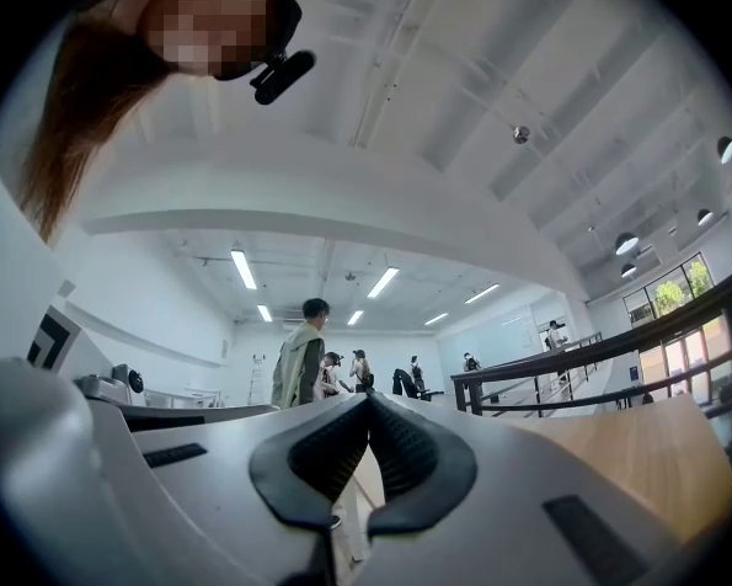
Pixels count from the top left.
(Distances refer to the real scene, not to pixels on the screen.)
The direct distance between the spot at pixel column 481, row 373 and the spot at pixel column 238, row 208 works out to 1.95 metres.
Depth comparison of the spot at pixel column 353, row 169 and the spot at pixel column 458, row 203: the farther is the spot at pixel column 458, row 203.
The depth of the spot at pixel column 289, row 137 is 1.57 metres.
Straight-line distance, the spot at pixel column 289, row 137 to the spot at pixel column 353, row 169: 0.83 metres.
